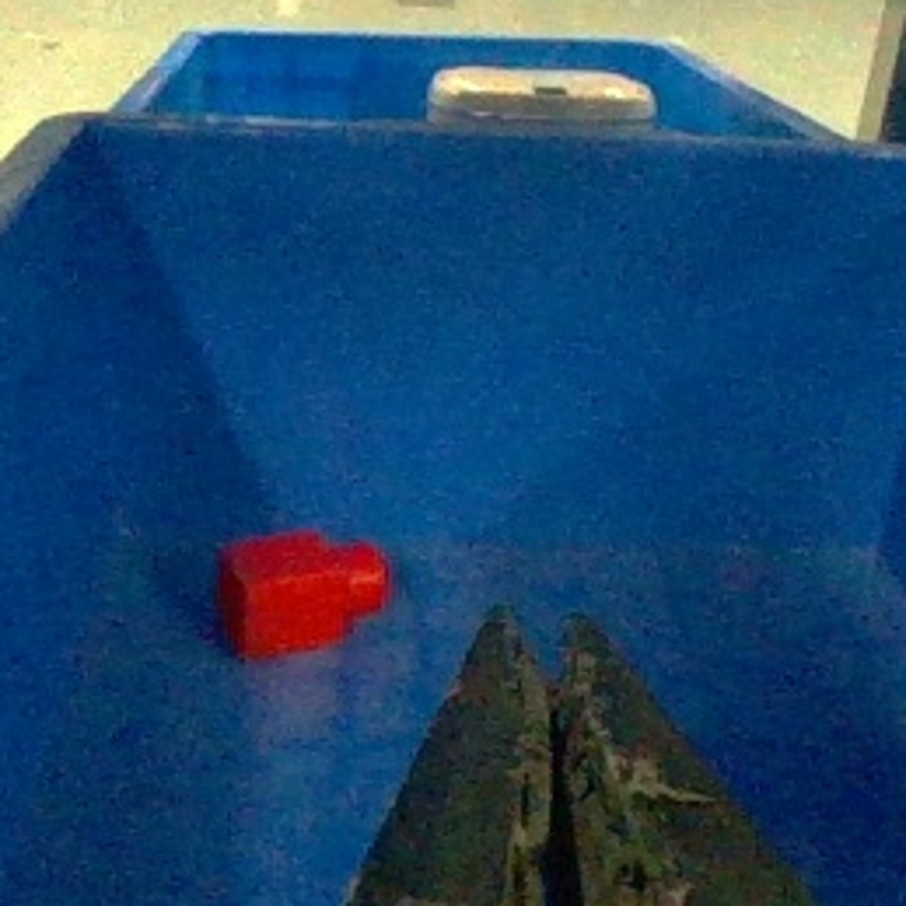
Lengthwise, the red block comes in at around sixty-three millimetres.
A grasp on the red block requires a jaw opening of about forty-two millimetres.
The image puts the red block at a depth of four hundred eighty-seven millimetres.
